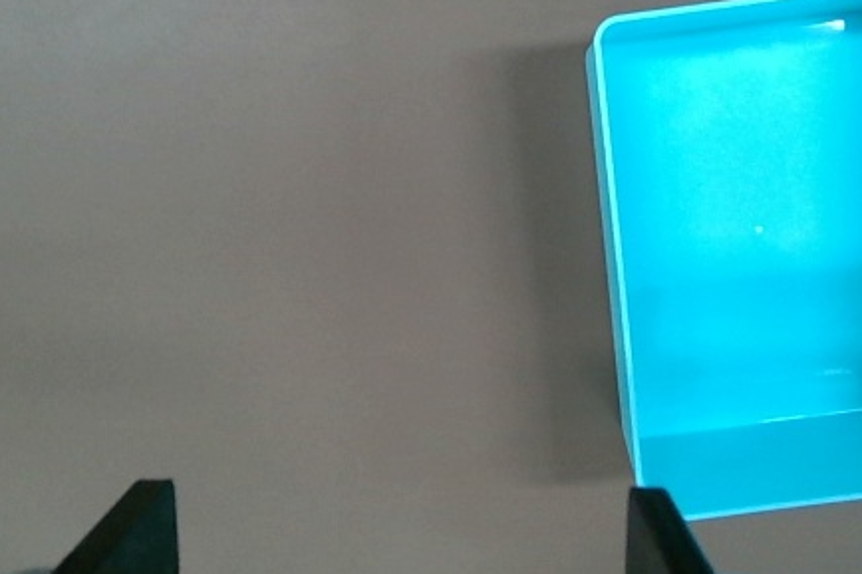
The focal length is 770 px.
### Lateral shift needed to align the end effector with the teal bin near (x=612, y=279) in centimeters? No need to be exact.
right by 12

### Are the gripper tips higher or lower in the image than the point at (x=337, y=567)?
higher

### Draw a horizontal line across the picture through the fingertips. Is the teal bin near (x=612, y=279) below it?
no

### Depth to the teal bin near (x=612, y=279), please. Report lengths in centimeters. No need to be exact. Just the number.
53

